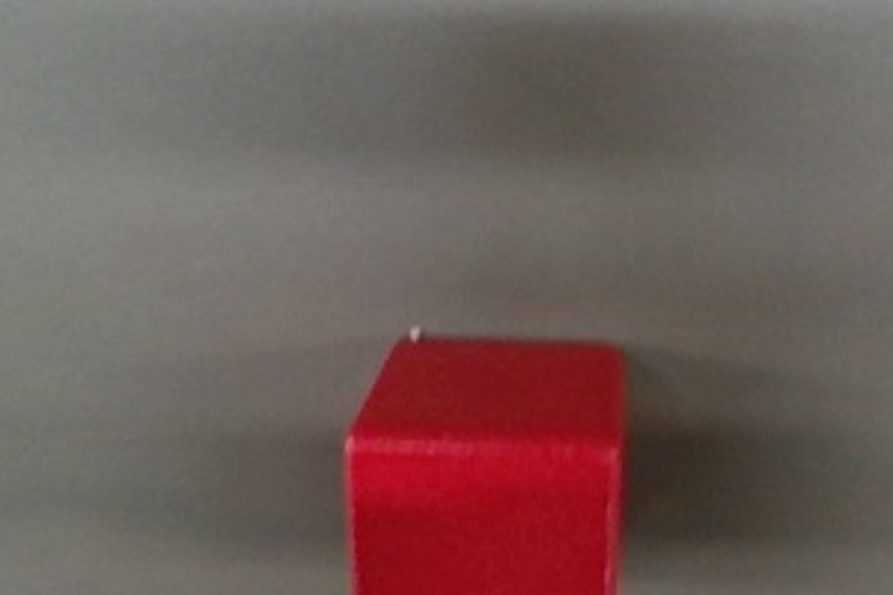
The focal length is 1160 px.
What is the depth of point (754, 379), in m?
0.246
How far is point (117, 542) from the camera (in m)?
0.261
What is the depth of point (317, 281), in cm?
24.1
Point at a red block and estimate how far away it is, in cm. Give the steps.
Pixel: (480, 504)
Endpoints: (347, 501), (621, 510)
Apparent span = sqrt((621 - 347)^2 + (510 - 501)^2) = 274 px
Real span ≈ 4.8 cm
Distance from the camera = focal length * real span / apparent span = 1160 * 4.8 / 274 = 20.3 cm
